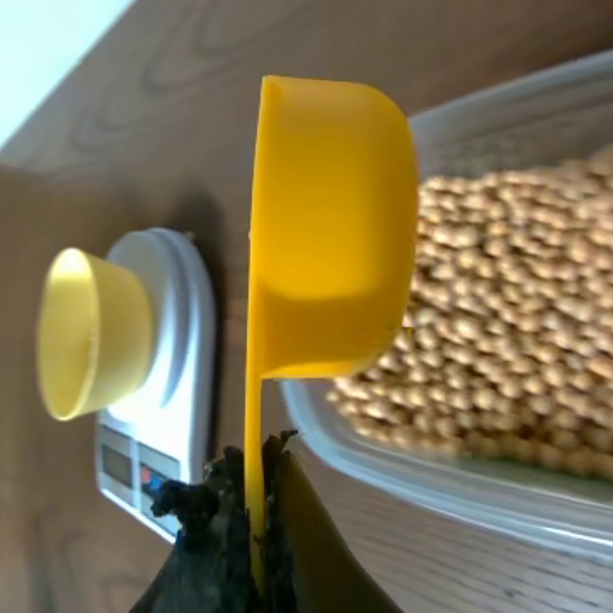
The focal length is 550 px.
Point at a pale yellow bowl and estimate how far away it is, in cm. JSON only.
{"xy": [109, 292], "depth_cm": 35.4}
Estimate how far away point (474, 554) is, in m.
0.222
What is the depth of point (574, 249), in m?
0.157
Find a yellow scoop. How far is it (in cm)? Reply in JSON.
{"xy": [336, 177], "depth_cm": 9.8}
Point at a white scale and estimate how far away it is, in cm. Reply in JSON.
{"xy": [154, 424], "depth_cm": 39.7}
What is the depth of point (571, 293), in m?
0.158
